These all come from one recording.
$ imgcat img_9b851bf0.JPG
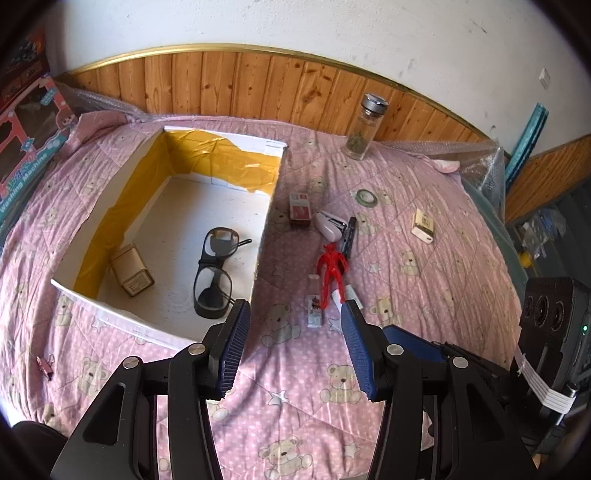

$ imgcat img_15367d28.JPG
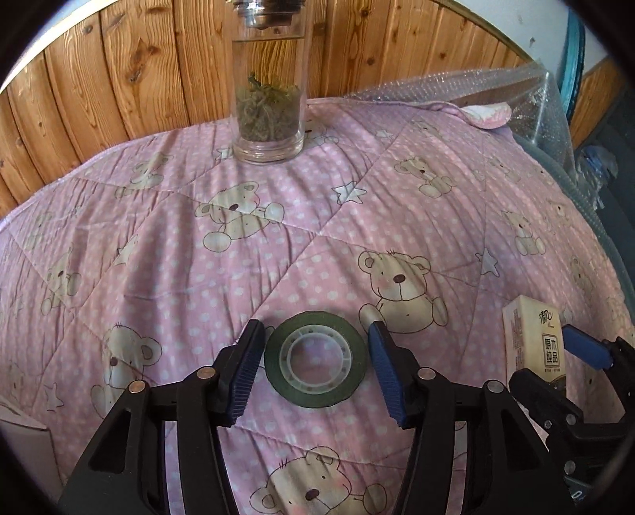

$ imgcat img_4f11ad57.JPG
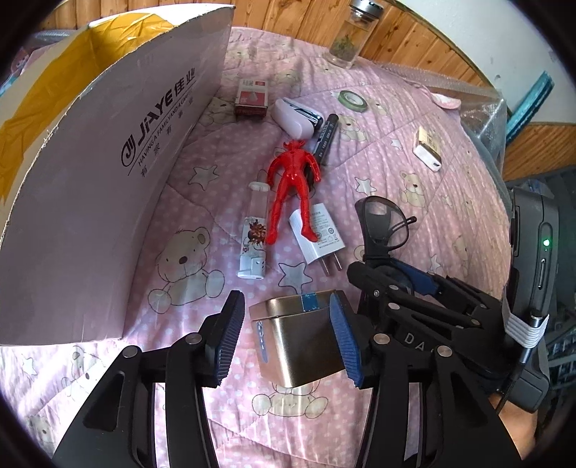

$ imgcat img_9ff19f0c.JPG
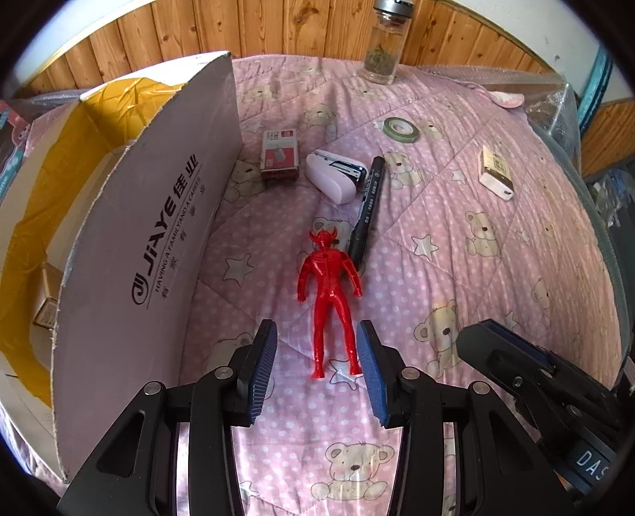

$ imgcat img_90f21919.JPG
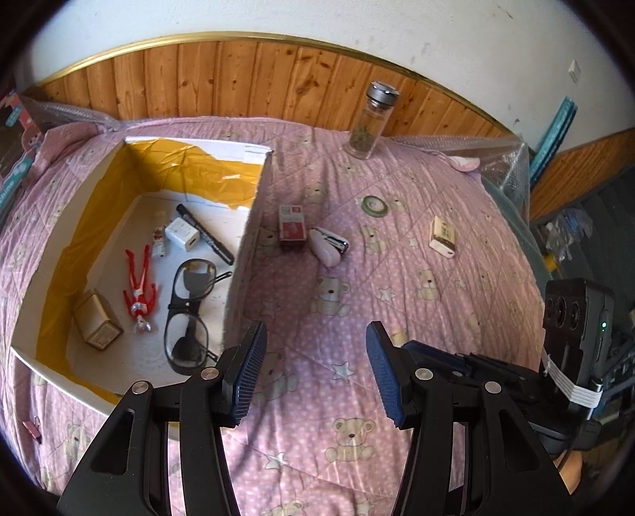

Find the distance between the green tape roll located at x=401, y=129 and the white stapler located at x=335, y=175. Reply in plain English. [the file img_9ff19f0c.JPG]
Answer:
The Euclidean distance from the green tape roll located at x=401, y=129 to the white stapler located at x=335, y=175 measures 15.6 cm.
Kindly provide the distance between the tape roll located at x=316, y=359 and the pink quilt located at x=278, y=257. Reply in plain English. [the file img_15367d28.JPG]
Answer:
The estimated distance from the pink quilt located at x=278, y=257 to the tape roll located at x=316, y=359 is 6.4 cm.
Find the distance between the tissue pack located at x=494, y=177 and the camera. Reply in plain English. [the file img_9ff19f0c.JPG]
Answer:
The distance from the camera to the tissue pack located at x=494, y=177 is 24.3 cm.
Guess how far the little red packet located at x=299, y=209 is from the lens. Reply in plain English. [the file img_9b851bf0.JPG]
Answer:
The little red packet located at x=299, y=209 has a depth from the camera of 41.2 cm.
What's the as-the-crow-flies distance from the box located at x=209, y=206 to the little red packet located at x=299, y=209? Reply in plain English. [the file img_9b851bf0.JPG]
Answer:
Measured in 3D, the distance from the box located at x=209, y=206 to the little red packet located at x=299, y=209 is 16.2 cm.
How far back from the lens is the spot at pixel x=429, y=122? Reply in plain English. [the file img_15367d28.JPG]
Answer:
The distance from the camera to the spot at pixel x=429, y=122 is 29.2 cm.
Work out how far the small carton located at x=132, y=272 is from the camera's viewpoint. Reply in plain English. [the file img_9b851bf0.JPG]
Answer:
The z-distance from the camera to the small carton located at x=132, y=272 is 24.3 cm.
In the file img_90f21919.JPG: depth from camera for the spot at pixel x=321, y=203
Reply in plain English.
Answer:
The camera sees the spot at pixel x=321, y=203 at a depth of 40.2 cm.
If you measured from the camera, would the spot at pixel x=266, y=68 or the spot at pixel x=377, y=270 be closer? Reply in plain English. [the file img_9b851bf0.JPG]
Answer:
Checking the spot at pixel x=266, y=68 against the spot at pixel x=377, y=270, the one with less depth is the spot at pixel x=377, y=270.
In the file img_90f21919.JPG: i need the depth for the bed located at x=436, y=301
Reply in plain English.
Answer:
The distance between the lens and the bed located at x=436, y=301 is 36.0 cm.
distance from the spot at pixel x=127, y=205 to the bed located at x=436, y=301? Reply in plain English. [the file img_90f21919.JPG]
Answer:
From the spot at pixel x=127, y=205 to the bed located at x=436, y=301 it is 52.0 cm.
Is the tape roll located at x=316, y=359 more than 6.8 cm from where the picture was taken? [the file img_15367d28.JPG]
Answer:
Yes
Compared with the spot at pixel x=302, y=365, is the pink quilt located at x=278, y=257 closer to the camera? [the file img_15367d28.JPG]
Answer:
No
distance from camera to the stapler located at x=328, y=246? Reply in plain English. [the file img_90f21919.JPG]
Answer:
Judging by eye, the stapler located at x=328, y=246 is 33.9 cm from the camera.
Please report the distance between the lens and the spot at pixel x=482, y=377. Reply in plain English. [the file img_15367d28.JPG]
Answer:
The range from the camera to the spot at pixel x=482, y=377 is 11.0 cm.
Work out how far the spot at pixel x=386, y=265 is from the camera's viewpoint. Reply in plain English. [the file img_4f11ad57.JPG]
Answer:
From where the picture was taken, the spot at pixel x=386, y=265 is about 18.0 cm away.
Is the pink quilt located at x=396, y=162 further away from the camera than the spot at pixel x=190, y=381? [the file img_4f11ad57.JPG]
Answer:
Yes
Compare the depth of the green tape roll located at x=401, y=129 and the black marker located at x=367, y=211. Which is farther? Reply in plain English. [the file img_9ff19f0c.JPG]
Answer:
Of the two, the green tape roll located at x=401, y=129 and the black marker located at x=367, y=211, the farther is the green tape roll.
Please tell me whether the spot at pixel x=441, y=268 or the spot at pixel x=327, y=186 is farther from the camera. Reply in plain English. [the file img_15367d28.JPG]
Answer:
Looking at the spot at pixel x=441, y=268 and the spot at pixel x=327, y=186, the one further back is the spot at pixel x=327, y=186.
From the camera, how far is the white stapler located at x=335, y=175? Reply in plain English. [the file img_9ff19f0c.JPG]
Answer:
The z-distance from the camera to the white stapler located at x=335, y=175 is 21.2 cm.
